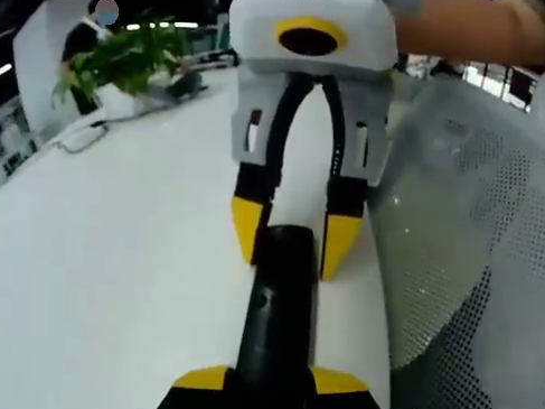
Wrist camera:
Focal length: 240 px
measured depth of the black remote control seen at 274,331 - 11cm
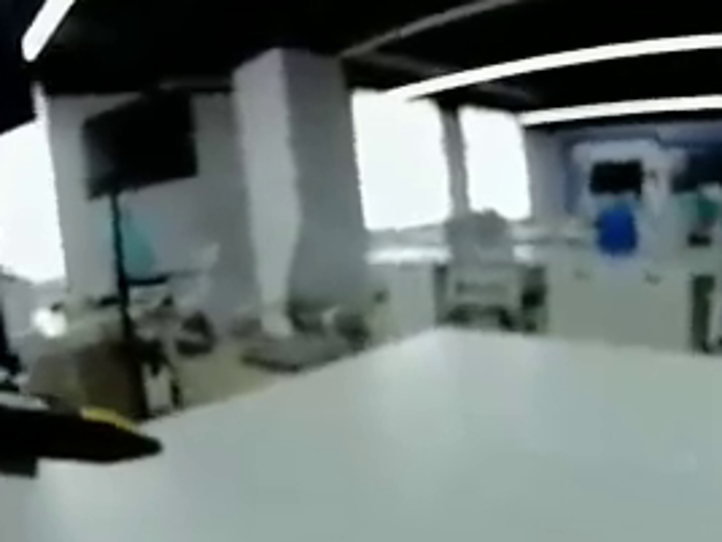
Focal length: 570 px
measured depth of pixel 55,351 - 207cm
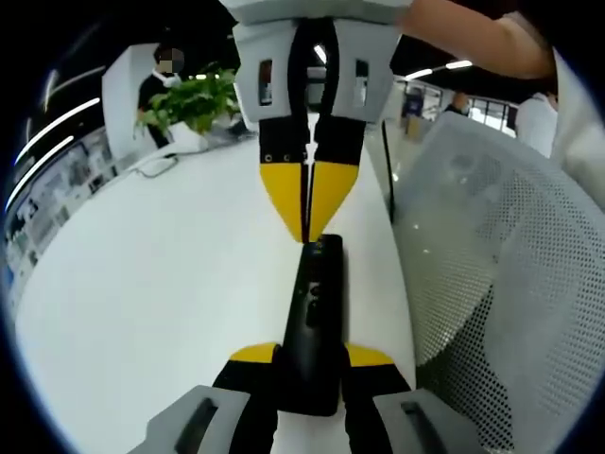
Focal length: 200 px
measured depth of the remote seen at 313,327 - 12cm
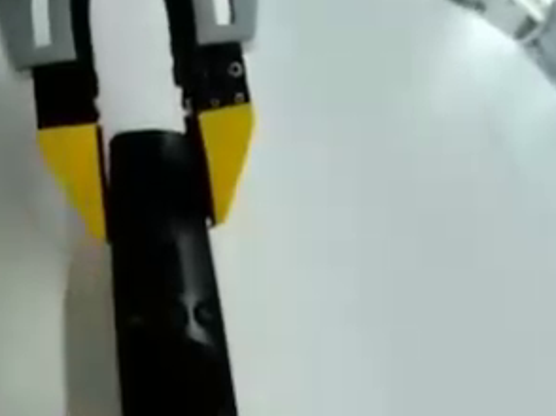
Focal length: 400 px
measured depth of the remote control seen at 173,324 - 12cm
